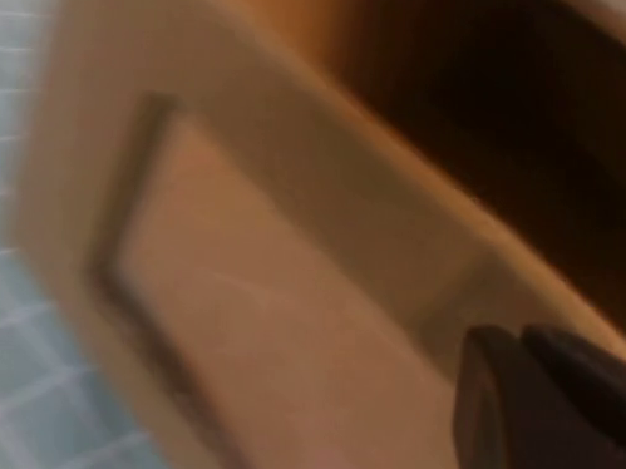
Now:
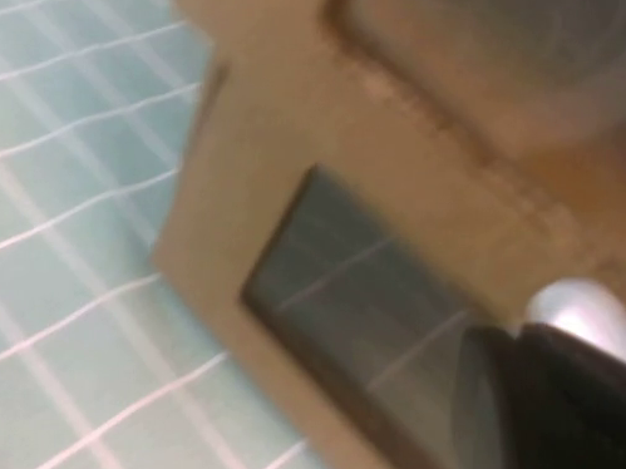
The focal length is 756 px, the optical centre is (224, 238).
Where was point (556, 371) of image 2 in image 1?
on the gripper
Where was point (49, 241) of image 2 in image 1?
[24, 325]
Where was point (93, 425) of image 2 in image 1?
out of view
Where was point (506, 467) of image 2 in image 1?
on the gripper
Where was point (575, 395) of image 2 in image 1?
on the gripper
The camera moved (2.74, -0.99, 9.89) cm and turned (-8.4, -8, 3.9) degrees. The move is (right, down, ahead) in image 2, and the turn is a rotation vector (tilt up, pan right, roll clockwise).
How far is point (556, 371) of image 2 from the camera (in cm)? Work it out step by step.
Match in image 1: it moves with the camera, so can't triangulate
Estimated depth ≈ 9.2 cm
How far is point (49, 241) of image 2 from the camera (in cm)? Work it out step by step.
Match in image 1: (24, 325)
Lens distortion: small
With the camera's turn undone = (24, 325) rotated by (8.4, 8, -3.9) degrees = (137, 222)
Shift in x = 137 - 49 = 88 px
Pixels from centre = 137 - 224 = -87 px
Depth = (focal length × move right - pixels from centre × move ahead) / shift = (756 × 2.74 - (-87) × 9.89) / 88 = (2071.44 - (-860.43)) / 88 = 2931.87 / 88 = 33.3 cm
